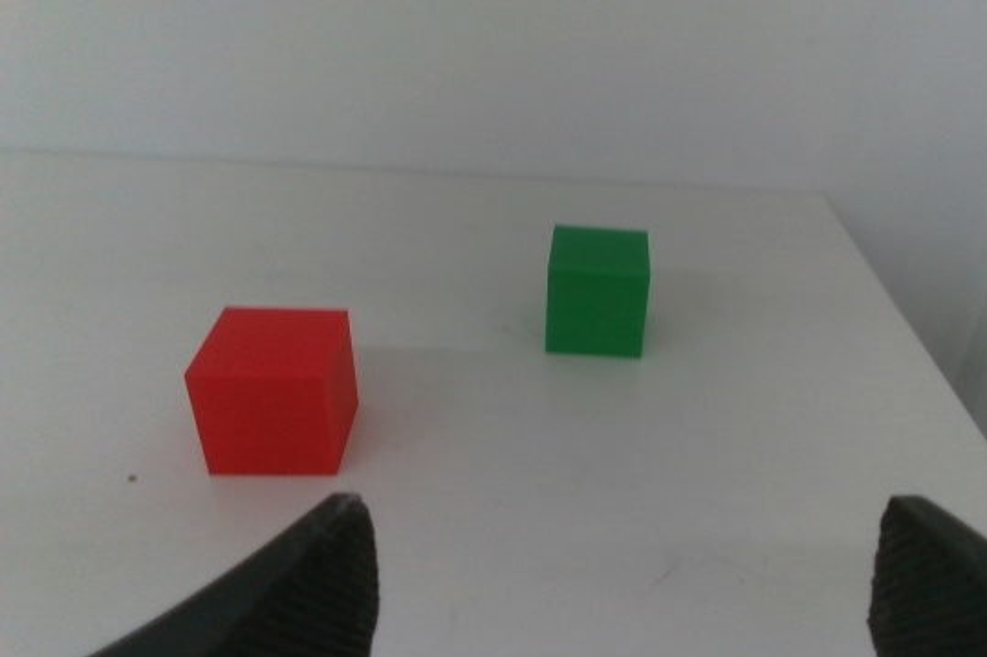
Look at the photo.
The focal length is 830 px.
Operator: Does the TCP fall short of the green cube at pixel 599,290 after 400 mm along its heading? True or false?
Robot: False.
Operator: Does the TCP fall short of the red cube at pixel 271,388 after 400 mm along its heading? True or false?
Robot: False.
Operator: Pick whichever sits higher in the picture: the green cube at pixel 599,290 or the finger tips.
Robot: The green cube at pixel 599,290 is higher in the picture.
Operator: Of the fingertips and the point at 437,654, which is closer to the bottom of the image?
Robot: The point at 437,654 is closer to the bottom edge than the fingertips.
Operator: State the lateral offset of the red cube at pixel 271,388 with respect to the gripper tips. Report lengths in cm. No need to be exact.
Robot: Roughly 13 cm left.
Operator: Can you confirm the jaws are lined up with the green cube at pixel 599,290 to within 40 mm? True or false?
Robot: False.
